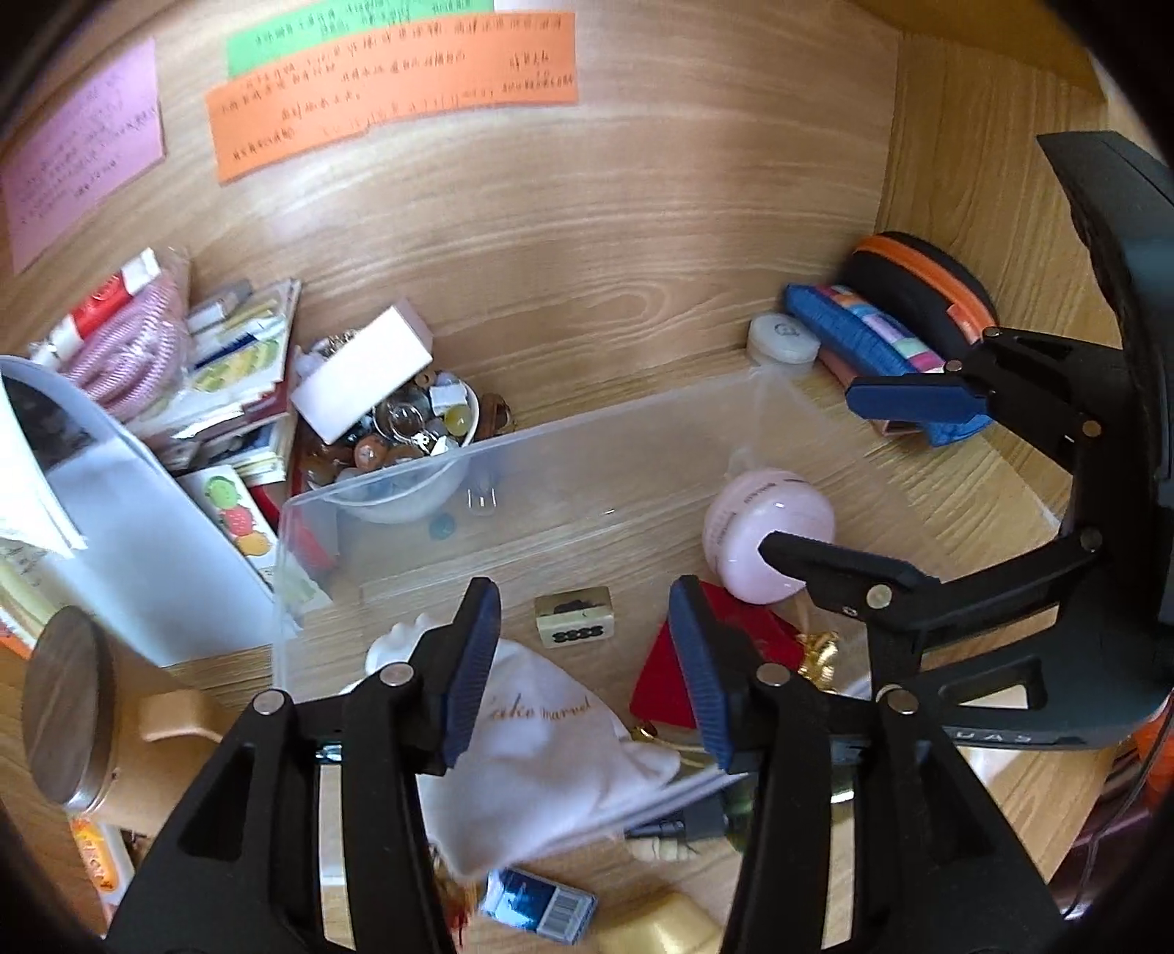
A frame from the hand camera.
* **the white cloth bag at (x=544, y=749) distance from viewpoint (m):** 0.113
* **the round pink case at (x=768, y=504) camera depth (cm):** 17.9
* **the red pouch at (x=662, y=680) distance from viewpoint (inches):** 7.1
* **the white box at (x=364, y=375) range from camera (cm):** 19.5
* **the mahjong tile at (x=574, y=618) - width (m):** 0.034
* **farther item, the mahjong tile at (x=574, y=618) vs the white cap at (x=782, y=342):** white cap
